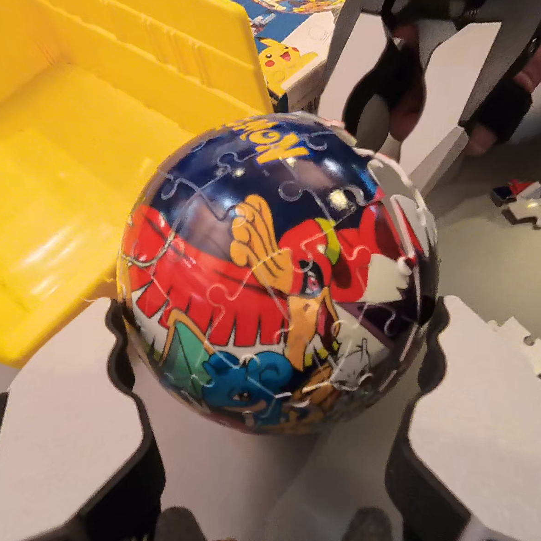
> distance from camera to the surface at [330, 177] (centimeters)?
~10.7 centimeters.
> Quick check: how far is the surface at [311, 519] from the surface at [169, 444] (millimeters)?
~89 millimeters.
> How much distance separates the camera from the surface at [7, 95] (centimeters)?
~37.9 centimeters.
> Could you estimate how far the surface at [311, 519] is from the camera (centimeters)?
~17.1 centimeters.
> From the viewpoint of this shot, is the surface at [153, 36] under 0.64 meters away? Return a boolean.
True
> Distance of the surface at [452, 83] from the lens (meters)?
~0.176 meters.
